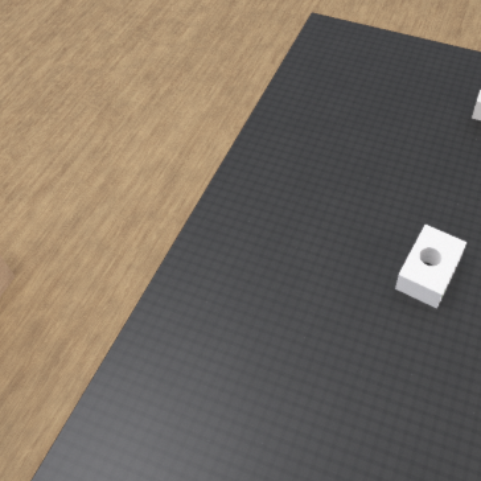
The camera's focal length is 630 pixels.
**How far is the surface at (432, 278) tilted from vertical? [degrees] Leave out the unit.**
90

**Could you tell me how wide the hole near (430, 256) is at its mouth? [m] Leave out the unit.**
0.033

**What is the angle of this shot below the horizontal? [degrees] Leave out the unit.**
56

